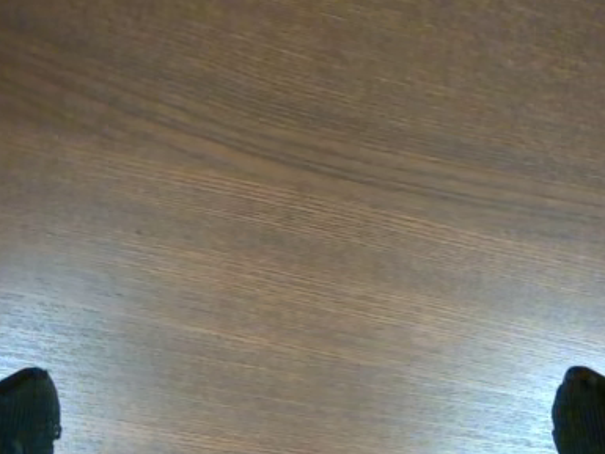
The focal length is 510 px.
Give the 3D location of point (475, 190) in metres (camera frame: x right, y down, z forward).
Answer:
(0.098, -0.020, 0.286)

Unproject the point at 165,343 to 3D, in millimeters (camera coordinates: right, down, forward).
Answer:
(-82, 70, 309)

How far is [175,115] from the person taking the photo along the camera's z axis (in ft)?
0.909

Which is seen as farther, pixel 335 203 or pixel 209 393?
pixel 209 393

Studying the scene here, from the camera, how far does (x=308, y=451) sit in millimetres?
326

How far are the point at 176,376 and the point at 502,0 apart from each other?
28.2cm

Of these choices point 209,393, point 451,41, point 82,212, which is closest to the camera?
point 451,41

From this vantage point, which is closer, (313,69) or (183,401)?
(313,69)

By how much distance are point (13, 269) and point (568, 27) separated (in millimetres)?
338

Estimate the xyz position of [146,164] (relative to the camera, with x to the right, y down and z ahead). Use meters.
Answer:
(-0.086, -0.035, 0.284)

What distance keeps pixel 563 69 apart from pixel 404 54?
0.087 metres

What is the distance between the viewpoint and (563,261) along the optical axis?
0.295 meters

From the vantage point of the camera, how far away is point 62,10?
265 millimetres

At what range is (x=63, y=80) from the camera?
27.3 centimetres

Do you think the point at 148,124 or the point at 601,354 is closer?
the point at 148,124

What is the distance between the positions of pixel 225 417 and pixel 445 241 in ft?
0.566

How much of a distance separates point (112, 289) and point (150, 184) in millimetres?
68

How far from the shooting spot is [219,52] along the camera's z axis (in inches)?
10.60

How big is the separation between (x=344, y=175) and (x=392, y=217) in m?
0.036

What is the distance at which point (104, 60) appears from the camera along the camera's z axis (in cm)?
27.1

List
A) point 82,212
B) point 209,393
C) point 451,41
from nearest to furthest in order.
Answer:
point 451,41, point 82,212, point 209,393

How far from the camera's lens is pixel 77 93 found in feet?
0.902

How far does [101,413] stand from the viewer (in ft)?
1.053
